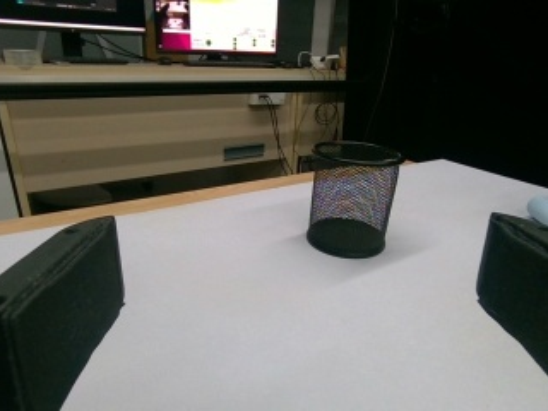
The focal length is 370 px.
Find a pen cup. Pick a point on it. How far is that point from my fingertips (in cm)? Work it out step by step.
Where the fingertips would meet: at (292, 229), depth ≈ 11.4 cm
Pen cup: at (353, 199), depth ≈ 34.8 cm
Forward = object depth − fingertip depth = 34.8 − 11.4 = 23.4 cm
Right of the fingertips ≈ 7.7 cm
Down from the fingertips ≈ -1.3 cm
Total distance = √(forward² + right² + down²) = √(23.4² + 7.7² + (-1.3)²) = 24.7 cm
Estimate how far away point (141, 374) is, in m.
0.227
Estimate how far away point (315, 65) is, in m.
1.758
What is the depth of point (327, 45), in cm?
251.8
